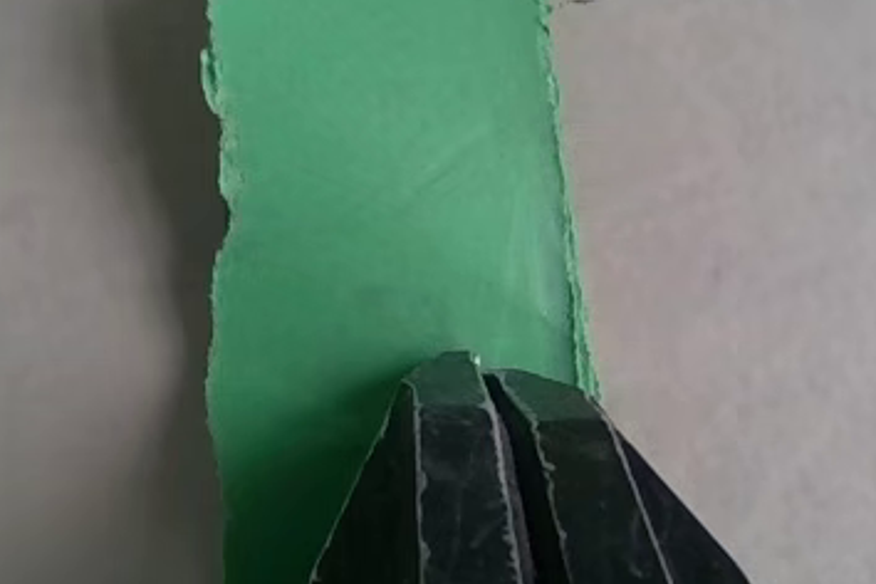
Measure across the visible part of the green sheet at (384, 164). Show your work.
Physical size ≈ 3.8 cm
Endpoints: (224, 166), (561, 163)
Size in pixels = sqrt((561 - 224)^2 + (166 - 163)^2) = 337 px
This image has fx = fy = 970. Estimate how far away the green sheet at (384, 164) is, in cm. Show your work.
Distance from the camera = focal length * physical size / size in pixels = 970 * 3.8 / 337 = 10.9 cm
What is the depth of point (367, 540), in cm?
6.8
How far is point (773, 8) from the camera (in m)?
0.12
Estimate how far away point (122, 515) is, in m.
0.10
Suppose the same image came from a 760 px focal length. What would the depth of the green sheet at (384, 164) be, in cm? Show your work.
Distance from the camera = focal length * physical size / size in pixels = 760 * 3.8 / 337 = 8.6 cm
